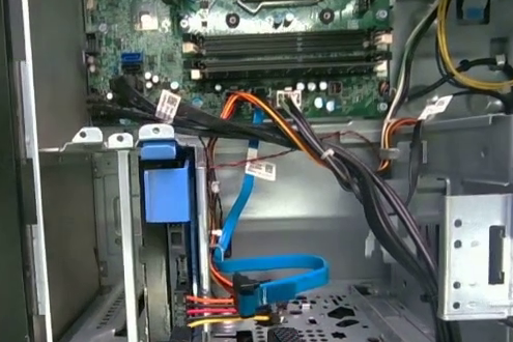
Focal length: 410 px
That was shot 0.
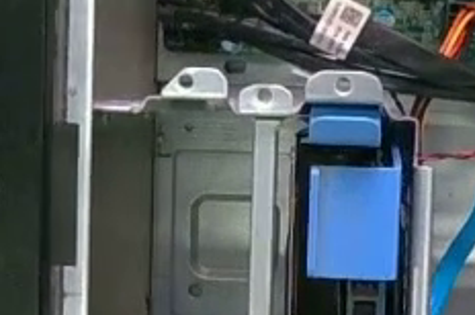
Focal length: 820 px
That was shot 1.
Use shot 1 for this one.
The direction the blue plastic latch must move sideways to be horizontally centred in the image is left.
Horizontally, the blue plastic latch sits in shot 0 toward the left.
